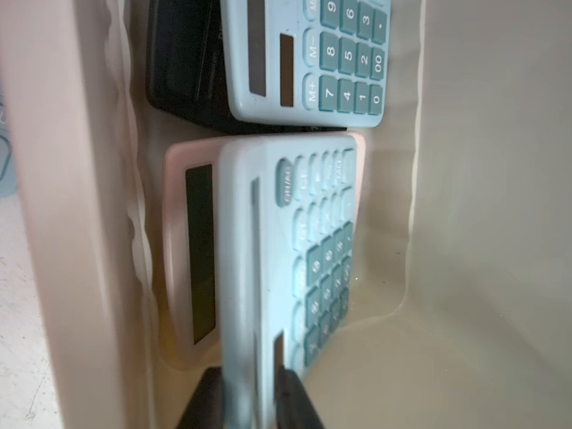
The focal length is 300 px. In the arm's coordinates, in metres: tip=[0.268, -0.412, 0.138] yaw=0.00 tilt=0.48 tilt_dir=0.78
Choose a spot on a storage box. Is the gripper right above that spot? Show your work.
Storage box: pixel (516, 184)
Where the gripper would land: (247, 386)
Gap right in the picture ~ 0.166 m
Gap up in the picture ~ 0.056 m
Picture right, in the arm's axes = (cos(yaw), sin(yaw)) = (cos(0.00), sin(0.00)) = (1.000, 0.000)
Picture up, in the arm's axes = (-sin(yaw), cos(yaw)) = (0.000, 1.000)
Move = gap right * picture right + gap up * picture up = 0.166 * (1.000, 0.000) + 0.056 * (0.000, 1.000) = (0.166, 0.056) m
New position = tip + move = (0.268, -0.412) + (0.166, 0.056) = (0.434, -0.356) m
Length of the move = sqrt(0.166**2 + 0.056**2) = 0.175 m
Lined up (within 0.02 m)? 0.175 >= 0.02, so no
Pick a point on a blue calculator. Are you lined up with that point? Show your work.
Blue calculator: pixel (281, 253)
Where the gripper would land: (247, 386)
Gap right in the picture ~ 0.019 m
Gap up in the picture ~ 0.035 m
Picture right, in the arm's axes = (cos(yaw), sin(yaw)) = (cos(0.00), sin(0.00)) = (1.000, 0.000)
Picture up, in the arm's axes = (-sin(yaw), cos(yaw)) = (0.000, 1.000)
Move = gap right * picture right + gap up * picture up = 0.019 * (1.000, 0.000) + 0.035 * (0.000, 1.000) = (0.019, 0.035) m
New position = tip + move = (0.268, -0.412) + (0.019, 0.035) = (0.287, -0.377) m
Length of the move = sqrt(0.019**2 + 0.035**2) = 0.040 m
Lined up (within 0.02 m)? 0.040 >= 0.02, so no
